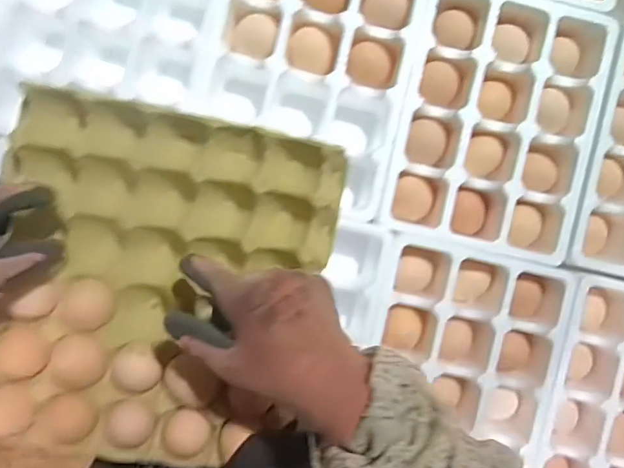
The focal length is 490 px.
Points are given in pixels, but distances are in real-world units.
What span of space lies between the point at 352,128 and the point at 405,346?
0.235 metres

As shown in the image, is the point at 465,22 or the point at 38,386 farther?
the point at 465,22

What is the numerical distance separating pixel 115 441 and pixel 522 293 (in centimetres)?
41.7

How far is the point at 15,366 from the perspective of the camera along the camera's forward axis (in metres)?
0.402

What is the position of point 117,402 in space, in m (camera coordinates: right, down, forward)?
(-0.160, 0.139, 0.405)

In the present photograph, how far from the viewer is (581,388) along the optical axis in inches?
20.13

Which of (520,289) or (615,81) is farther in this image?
(520,289)

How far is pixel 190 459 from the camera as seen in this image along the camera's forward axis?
0.422m

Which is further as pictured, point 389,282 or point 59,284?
point 389,282

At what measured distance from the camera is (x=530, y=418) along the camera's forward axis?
1.585 ft

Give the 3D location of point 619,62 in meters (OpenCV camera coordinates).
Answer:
(0.297, -0.166, 0.464)

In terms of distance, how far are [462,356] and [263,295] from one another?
0.983 feet

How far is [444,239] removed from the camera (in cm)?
45.7

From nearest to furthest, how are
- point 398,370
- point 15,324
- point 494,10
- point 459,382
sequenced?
point 398,370
point 15,324
point 494,10
point 459,382

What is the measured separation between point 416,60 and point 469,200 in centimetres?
15.1

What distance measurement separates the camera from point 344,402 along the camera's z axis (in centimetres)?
28.6

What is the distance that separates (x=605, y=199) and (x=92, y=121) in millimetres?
510

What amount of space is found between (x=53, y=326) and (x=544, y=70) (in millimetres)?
492

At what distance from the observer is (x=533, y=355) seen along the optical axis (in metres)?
0.494

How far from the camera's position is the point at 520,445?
481mm

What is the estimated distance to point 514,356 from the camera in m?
0.513

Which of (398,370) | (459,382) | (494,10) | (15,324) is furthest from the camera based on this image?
(459,382)

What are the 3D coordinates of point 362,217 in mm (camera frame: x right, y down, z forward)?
(48, -15, 461)
